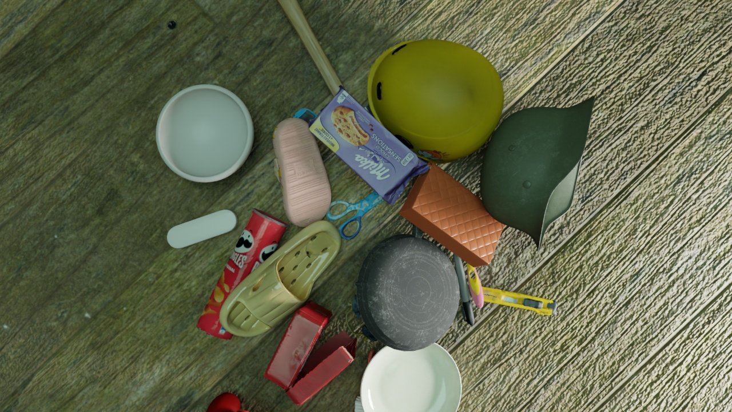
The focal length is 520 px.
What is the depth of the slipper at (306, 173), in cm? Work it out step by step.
Edges: (290, 117), (313, 222)
Actual span across the view ≈ 19.5 cm
Span in the image = √((313 − 290)² + (222 − 117)²) = 107 px
Distance from the camera = focal length × actual span / span in the image = 520 × 19.5 / 107 = 94.8 cm
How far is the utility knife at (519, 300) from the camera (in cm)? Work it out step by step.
Edges: (483, 294), (555, 309)
Actual span across the view ≈ 13.3 cm
Span in the image = √((555 − 483)² + (309 − 294)²) = 74 px
Distance from the camera = focal length × actual span / span in the image = 520 × 13.3 / 74 = 93.5 cm
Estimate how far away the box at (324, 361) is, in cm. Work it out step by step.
Edges: (264, 377), (330, 311)
Actual span across the view ≈ 15.9 cm
Span in the image = √((330 − 264)² + (377 − 311)²) = 93 px
Distance from the camera = focal length × actual span / span in the image = 520 × 15.9 / 93 = 88.9 cm
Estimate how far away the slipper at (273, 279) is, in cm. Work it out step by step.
Edges: (225, 330), (339, 232)
Actual span across the view ≈ 26.1 cm
Span in the image = √((339 − 225)² + (330 − 232)²) = 150 px
Distance from the camera = focal length × actual span / span in the image = 520 × 26.1 / 150 = 90.5 cm
